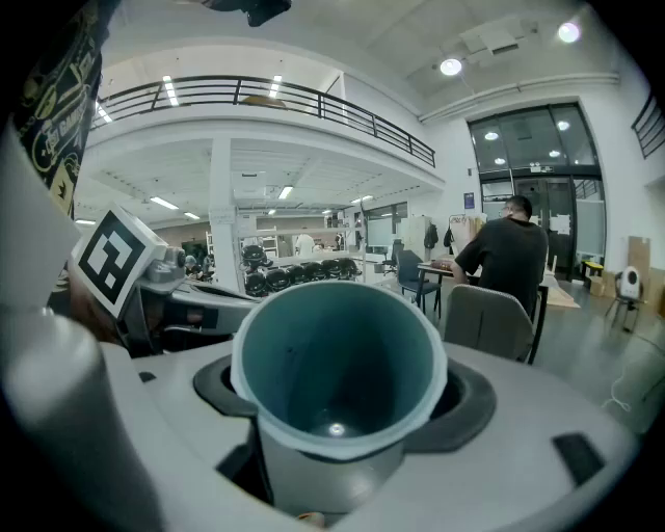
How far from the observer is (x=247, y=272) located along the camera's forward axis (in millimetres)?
2013

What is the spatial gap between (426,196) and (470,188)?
1420mm

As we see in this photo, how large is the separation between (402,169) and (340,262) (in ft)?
8.128

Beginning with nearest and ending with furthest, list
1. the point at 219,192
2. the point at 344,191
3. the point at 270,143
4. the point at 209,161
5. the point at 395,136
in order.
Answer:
the point at 219,192
the point at 270,143
the point at 209,161
the point at 395,136
the point at 344,191

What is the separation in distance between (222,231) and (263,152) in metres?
1.788

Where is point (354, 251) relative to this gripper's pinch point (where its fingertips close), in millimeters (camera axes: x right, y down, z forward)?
(308, -245, 2615)

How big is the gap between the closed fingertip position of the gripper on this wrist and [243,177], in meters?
2.184

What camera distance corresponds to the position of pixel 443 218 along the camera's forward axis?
4203 millimetres

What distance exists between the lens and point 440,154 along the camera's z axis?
3852mm

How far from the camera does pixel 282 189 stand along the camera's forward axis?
13.338 ft

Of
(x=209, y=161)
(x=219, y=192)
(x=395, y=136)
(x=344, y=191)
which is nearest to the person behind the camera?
(x=219, y=192)

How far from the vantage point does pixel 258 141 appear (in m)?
1.653

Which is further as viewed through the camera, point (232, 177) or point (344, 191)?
point (344, 191)

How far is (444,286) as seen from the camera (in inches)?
112.90

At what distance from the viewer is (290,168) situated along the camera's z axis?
318.9 cm

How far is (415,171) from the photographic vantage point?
320.8 centimetres

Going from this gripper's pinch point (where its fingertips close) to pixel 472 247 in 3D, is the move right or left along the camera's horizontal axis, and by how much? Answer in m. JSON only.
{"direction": "right", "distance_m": 0.812}

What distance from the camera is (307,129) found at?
188.1 centimetres

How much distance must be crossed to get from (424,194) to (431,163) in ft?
3.410

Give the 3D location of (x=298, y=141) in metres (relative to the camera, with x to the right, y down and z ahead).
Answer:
(-0.553, -1.722, 1.870)

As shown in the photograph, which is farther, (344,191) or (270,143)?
(344,191)

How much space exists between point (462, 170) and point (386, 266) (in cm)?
389.9

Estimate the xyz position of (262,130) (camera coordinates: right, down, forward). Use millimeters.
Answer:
(-993, -1750, 1582)

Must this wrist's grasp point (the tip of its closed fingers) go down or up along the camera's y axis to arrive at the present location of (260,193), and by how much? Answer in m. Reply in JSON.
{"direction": "up", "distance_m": 1.047}

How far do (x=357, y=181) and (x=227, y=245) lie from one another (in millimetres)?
3776

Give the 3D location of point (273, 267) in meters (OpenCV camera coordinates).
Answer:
(-0.963, 0.070, 2.266)

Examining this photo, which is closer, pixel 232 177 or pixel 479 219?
pixel 232 177
